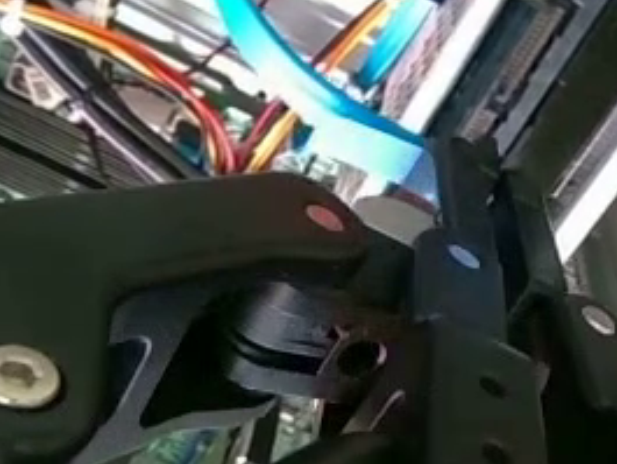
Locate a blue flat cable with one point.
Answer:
(294, 66)

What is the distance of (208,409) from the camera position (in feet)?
0.36

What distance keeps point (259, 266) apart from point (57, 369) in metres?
0.03

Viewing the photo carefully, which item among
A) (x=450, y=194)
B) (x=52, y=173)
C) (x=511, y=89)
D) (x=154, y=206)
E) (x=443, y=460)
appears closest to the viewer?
(x=443, y=460)

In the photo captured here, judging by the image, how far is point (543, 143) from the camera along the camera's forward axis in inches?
6.94

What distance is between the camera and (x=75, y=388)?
0.08 metres

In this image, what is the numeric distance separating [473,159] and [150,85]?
0.582 feet

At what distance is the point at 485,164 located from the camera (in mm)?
154

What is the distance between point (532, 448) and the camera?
0.08 meters

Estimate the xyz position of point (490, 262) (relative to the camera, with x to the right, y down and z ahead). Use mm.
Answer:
(25, 4, 127)

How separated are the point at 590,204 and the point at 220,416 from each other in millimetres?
99

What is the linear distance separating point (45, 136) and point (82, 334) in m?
0.27

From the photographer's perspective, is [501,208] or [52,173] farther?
[52,173]

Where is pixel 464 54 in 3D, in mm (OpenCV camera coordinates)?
(30, -34, 174)

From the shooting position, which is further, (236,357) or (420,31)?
(420,31)

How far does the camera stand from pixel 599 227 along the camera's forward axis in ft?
1.08

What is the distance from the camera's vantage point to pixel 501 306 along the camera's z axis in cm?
11.7

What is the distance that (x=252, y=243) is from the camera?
0.10m
